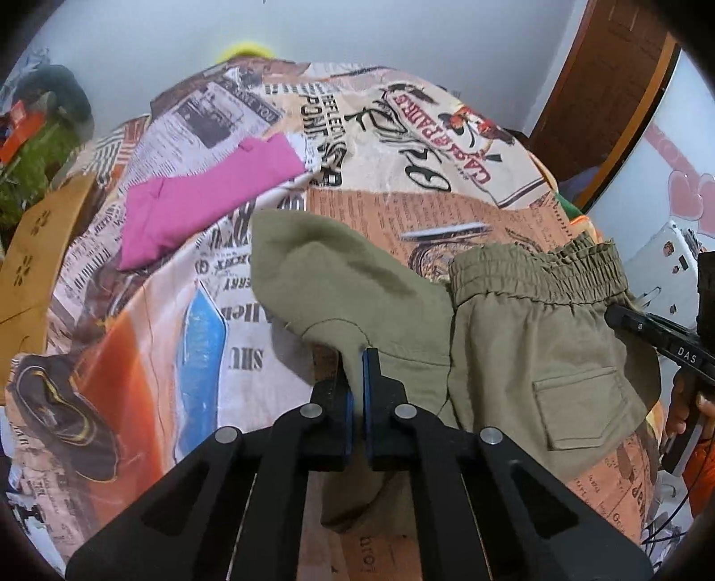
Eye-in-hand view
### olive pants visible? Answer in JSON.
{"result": true}

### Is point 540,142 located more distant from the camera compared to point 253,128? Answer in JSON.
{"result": true}

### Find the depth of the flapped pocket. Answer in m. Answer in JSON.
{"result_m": 0.121}

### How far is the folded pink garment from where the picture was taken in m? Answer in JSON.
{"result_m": 0.267}

